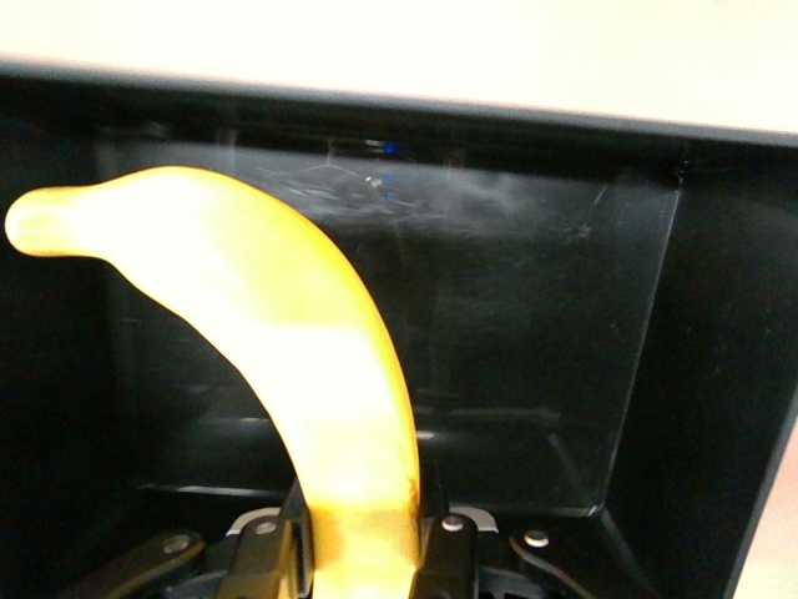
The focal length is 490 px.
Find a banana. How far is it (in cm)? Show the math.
Pixel: (312, 350)
Edge pixels: (115, 179), (415, 517)
Size in the image = √((415 − 115)² + (517 − 179)²) = 452 px
Physical size ≈ 11.5 cm
Depth = focal length × physical size / size in the image = 490 × 11.5 / 452 = 12.5 cm
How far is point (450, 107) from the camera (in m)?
0.15
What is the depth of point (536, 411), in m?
0.29
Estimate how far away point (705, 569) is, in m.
0.23
